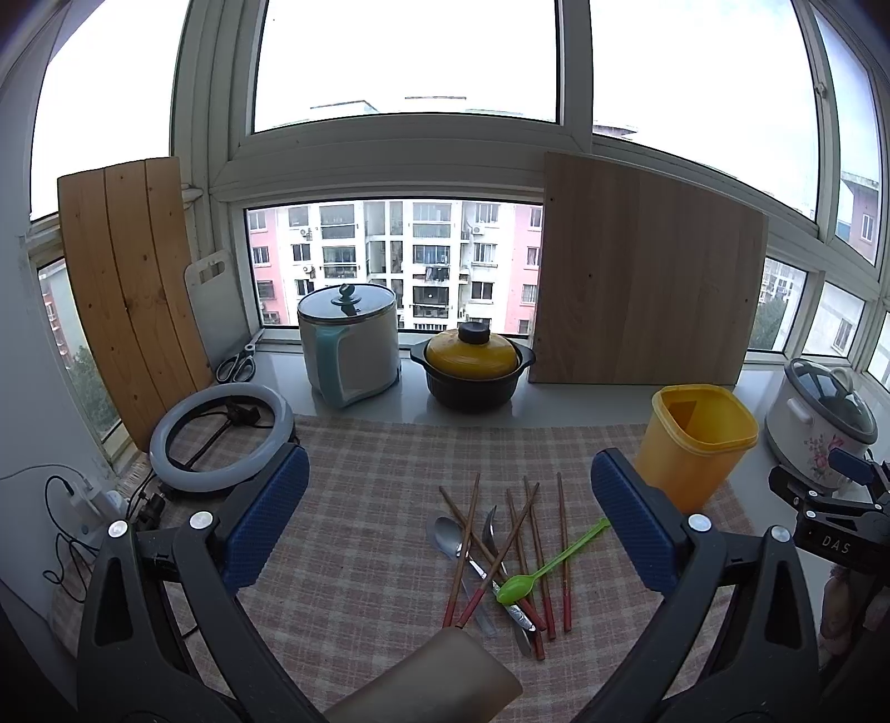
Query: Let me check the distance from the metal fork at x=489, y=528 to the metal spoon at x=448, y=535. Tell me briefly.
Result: ~4.6 cm
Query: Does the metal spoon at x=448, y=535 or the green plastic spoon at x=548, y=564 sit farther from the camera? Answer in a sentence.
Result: The metal spoon, it's more distant.
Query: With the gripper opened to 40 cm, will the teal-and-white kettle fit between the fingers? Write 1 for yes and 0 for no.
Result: 1
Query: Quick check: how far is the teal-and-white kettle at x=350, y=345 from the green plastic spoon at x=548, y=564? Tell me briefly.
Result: Roughly 39.1 cm in a straight line.
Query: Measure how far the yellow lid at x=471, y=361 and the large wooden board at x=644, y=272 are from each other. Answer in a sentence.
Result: They're about 35.9 cm apart.
